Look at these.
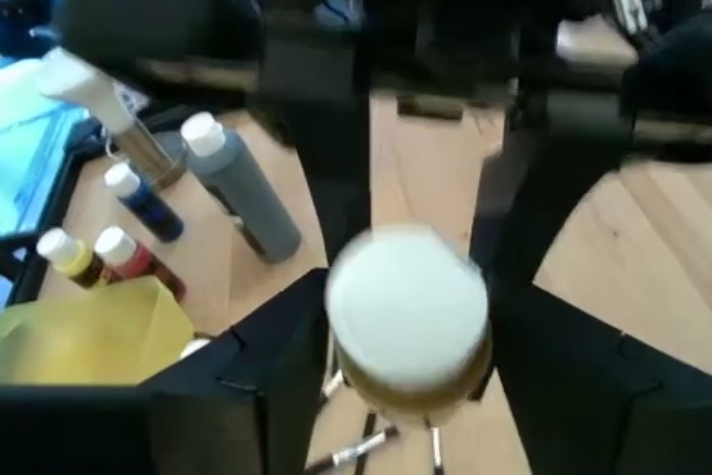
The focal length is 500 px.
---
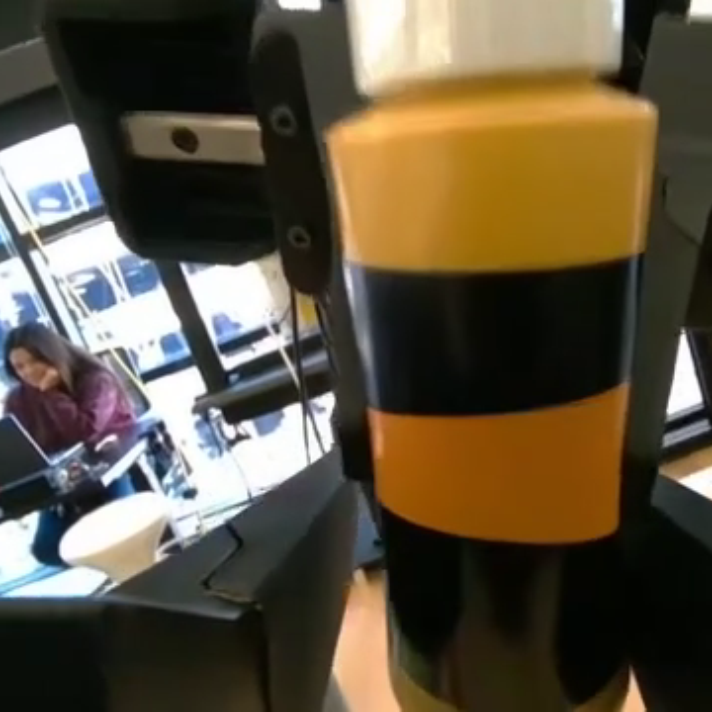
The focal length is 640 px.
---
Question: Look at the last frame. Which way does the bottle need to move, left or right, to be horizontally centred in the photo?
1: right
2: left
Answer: 2

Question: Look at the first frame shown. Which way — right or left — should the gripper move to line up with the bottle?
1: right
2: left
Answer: 2

